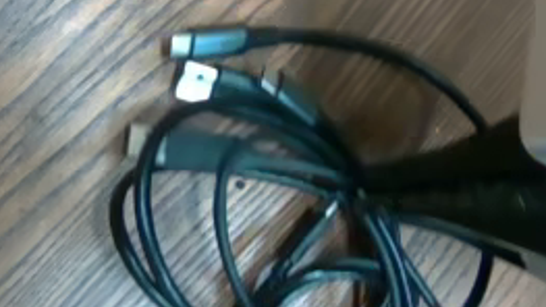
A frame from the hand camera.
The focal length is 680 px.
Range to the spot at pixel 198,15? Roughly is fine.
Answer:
Approx. 24cm
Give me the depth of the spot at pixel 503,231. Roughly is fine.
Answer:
Approx. 20cm
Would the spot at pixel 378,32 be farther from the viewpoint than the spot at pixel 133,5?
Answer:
Yes
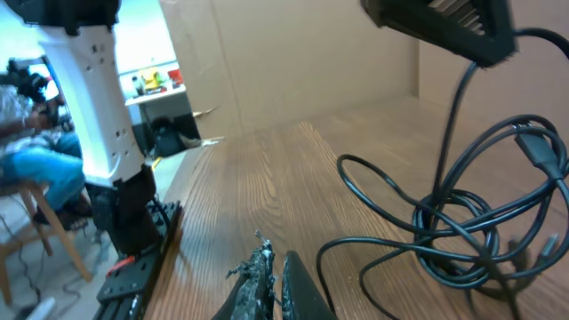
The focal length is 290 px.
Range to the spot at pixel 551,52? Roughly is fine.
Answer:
Approx. 53cm
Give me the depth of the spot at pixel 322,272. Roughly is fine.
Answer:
Approx. 38cm
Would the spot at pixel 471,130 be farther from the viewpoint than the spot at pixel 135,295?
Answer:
Yes
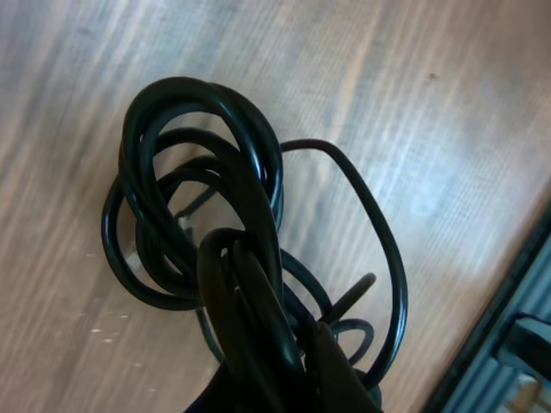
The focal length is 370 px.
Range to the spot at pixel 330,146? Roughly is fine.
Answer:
Approx. 24cm
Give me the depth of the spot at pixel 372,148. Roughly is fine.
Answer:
Approx. 25cm
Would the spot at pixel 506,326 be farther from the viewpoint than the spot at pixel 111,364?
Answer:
Yes
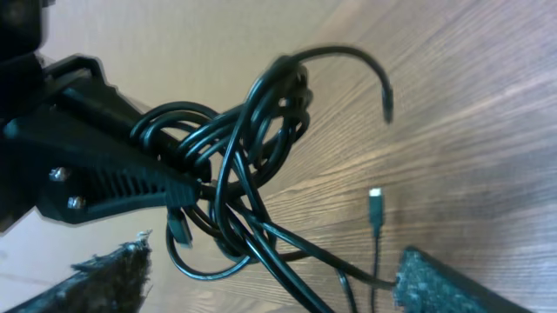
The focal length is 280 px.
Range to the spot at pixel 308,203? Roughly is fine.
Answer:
Approx. 38cm
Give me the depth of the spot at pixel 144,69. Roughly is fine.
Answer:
Approx. 85cm
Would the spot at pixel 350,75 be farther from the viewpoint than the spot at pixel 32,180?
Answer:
Yes
